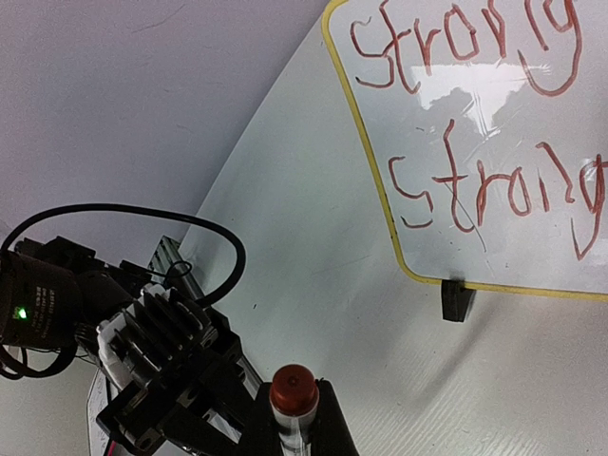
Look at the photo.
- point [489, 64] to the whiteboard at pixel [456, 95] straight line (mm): 26
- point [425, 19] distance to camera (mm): 134
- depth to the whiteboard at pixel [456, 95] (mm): 149
